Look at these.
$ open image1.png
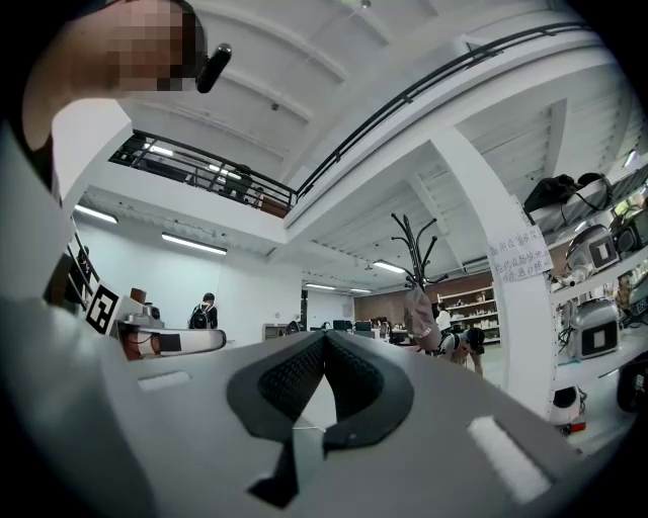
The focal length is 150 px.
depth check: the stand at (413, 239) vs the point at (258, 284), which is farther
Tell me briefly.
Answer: I'd go with the point at (258, 284).
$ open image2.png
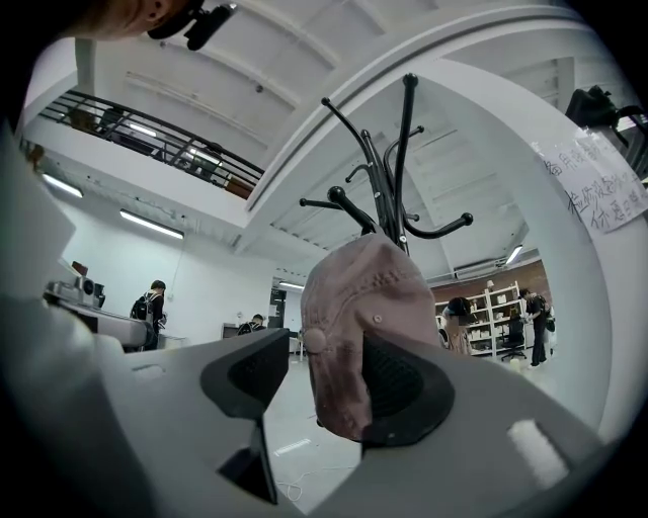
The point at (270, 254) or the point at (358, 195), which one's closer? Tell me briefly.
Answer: The closer one is the point at (358, 195).
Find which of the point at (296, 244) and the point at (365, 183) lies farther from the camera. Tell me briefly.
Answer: The point at (296, 244) is the farther one.
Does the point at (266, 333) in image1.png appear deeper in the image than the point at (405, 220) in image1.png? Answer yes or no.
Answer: yes
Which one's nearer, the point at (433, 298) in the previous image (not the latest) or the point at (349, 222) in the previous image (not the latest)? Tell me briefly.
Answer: The point at (349, 222) in the previous image (not the latest) sits closer.
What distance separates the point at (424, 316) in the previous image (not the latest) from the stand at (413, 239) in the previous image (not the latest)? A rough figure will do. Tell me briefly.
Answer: ~0.4 meters
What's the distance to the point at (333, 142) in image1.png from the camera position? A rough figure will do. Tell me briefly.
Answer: About 3.0 meters.
